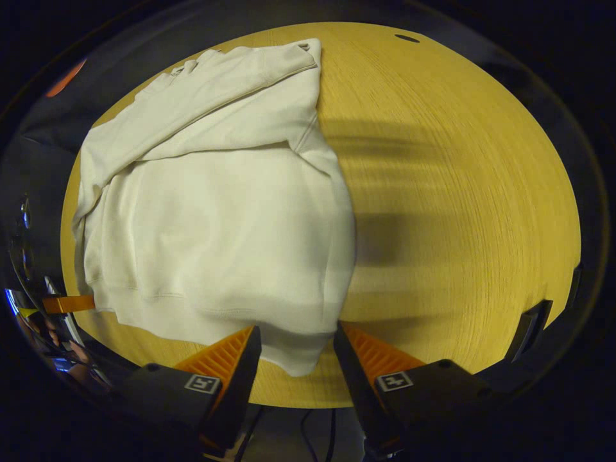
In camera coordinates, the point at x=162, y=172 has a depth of 17 cm.
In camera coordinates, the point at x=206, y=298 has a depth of 14 cm.
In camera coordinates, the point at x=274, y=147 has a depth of 15 cm.
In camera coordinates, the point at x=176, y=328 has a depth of 14 cm.
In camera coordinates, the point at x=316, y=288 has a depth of 13 cm.
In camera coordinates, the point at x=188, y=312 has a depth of 14 cm.
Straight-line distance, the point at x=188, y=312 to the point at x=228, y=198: 11 cm.
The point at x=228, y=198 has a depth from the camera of 15 cm.
